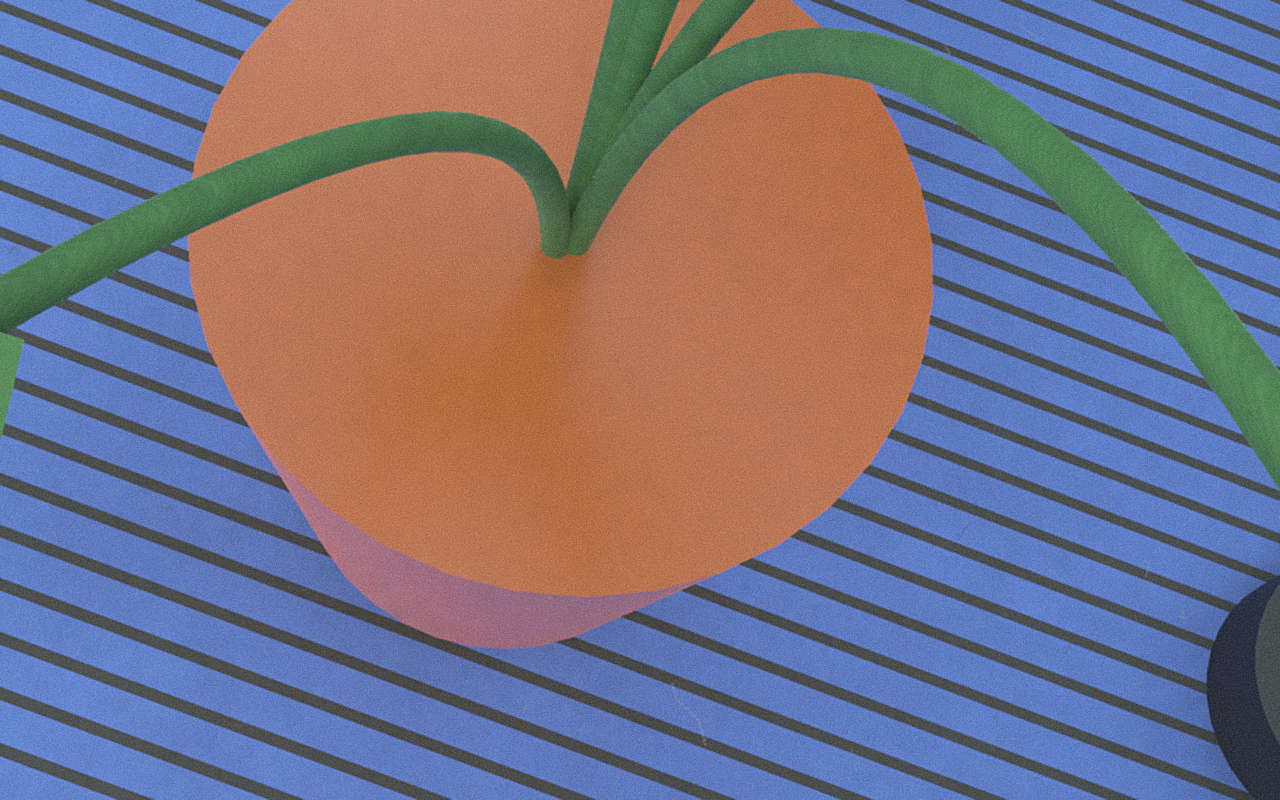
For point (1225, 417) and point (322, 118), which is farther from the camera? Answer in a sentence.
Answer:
That's point (1225, 417).
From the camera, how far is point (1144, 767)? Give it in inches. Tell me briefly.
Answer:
About 13.5 inches.
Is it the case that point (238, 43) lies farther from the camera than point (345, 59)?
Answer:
yes
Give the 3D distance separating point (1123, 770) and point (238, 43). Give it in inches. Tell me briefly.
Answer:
~8.0 inches
